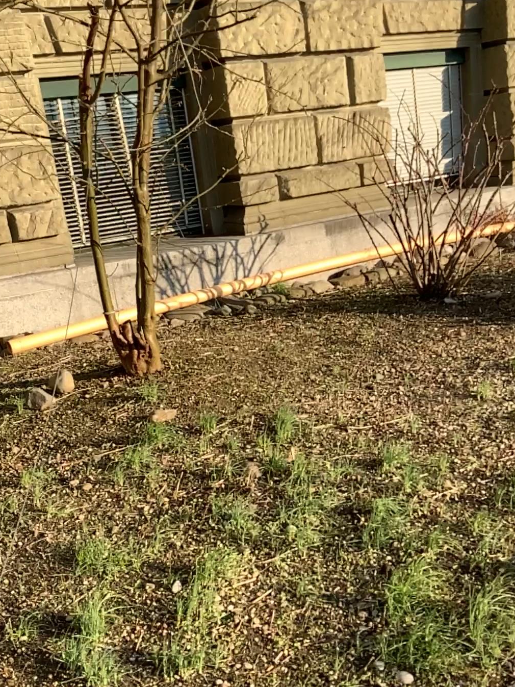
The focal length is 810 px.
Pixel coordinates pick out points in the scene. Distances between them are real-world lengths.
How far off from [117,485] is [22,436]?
0.96 m

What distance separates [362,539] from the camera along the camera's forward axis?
2.83m

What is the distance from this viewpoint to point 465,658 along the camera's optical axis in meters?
2.18

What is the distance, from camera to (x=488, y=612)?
235cm

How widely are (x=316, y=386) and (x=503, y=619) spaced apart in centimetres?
224

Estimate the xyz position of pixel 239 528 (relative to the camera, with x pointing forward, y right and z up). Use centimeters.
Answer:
(298, -7, -69)

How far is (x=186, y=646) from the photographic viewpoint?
7.72 feet

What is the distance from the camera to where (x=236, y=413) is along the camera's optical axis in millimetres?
4092

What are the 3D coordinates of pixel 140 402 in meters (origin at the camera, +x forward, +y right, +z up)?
(4.38, -0.63, -0.32)

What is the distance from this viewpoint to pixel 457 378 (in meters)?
4.41

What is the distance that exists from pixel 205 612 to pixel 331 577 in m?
0.44

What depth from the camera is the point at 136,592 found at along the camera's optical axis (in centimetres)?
263

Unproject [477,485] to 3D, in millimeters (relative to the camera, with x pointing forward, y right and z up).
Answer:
(3127, 860, -559)

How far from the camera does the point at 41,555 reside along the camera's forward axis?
290cm

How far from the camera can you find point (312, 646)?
2.33 m
